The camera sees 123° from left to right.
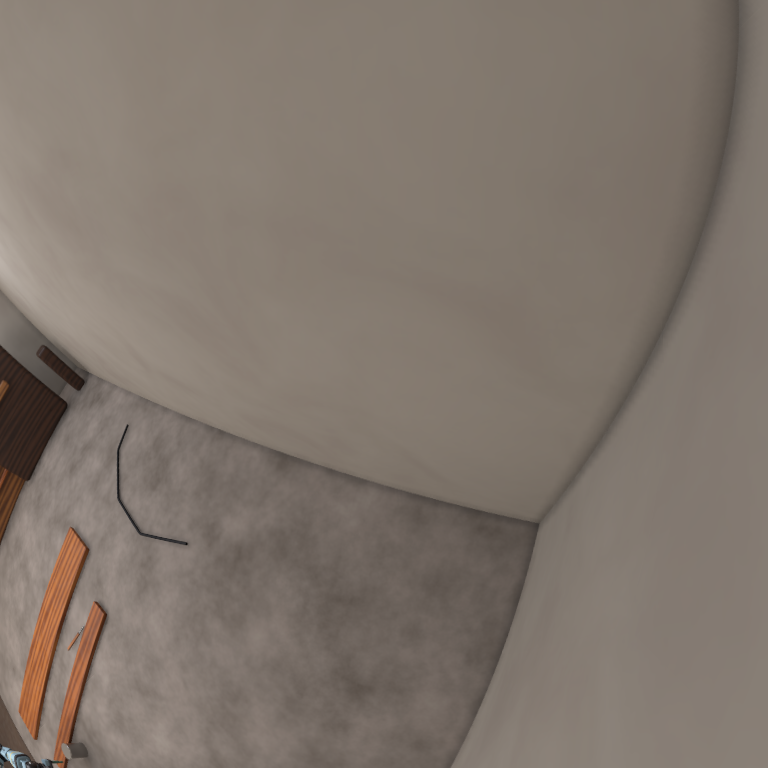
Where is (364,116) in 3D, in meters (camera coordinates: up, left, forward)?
(0.246, 0.018, 0.264)

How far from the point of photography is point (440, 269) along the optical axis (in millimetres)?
397

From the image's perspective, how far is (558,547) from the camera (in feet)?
2.25

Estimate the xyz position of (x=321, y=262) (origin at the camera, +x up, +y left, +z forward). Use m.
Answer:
(0.163, 0.084, 0.456)

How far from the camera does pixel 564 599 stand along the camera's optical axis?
0.48 meters

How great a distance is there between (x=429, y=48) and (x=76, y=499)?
281.2cm

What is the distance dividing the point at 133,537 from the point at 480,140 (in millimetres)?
2134

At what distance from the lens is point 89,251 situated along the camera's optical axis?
64.6 cm

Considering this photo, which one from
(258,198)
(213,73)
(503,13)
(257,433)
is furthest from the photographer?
(257,433)

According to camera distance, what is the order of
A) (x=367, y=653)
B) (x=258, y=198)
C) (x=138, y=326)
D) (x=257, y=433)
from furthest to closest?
(x=257, y=433) > (x=367, y=653) > (x=138, y=326) > (x=258, y=198)

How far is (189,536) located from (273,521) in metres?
0.48

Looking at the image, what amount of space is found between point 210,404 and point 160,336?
486 mm

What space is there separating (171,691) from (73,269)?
1738 mm

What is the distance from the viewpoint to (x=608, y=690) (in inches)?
7.68

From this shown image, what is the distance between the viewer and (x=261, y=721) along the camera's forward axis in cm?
87.4

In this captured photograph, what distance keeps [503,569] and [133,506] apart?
188.2cm

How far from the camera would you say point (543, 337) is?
1.387 feet

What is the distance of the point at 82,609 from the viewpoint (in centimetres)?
123.6

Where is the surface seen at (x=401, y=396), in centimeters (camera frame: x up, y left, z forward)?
(-2.4, -3.4, 69.4)

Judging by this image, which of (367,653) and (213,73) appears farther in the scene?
(367,653)

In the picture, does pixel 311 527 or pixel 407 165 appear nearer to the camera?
pixel 407 165

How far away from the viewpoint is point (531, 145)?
23.6 centimetres

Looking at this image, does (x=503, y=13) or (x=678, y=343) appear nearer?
(x=503, y=13)
